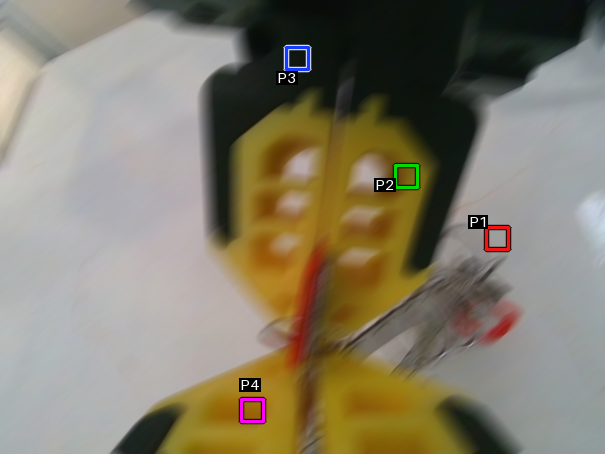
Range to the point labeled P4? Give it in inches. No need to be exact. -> Approx. 3 in
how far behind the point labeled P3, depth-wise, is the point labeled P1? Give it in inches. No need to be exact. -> Approx. 7 in
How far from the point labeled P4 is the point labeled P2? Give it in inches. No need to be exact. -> Approx. 2 in
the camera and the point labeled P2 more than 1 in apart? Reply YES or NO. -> YES
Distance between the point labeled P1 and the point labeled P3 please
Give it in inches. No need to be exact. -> Approx. 8 in
